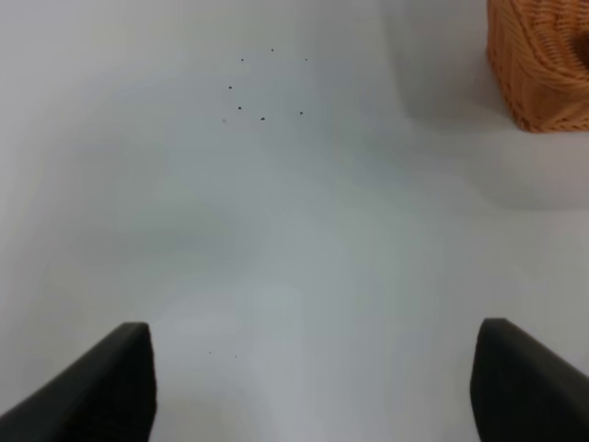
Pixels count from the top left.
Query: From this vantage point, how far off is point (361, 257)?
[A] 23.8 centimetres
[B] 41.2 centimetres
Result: [B] 41.2 centimetres
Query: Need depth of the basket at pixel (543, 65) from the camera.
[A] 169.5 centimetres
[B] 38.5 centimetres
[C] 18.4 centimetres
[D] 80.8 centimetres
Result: [B] 38.5 centimetres
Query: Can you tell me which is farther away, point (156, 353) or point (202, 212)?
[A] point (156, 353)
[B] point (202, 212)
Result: [B] point (202, 212)
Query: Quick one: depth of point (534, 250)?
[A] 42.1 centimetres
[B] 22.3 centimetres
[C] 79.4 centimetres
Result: [A] 42.1 centimetres
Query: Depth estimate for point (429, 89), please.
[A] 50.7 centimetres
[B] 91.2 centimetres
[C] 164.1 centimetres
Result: [A] 50.7 centimetres
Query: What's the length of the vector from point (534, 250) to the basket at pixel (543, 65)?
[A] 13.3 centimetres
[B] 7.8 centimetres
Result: [A] 13.3 centimetres
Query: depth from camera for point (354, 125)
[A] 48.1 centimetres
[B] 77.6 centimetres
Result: [A] 48.1 centimetres
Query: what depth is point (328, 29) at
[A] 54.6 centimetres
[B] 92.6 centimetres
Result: [A] 54.6 centimetres
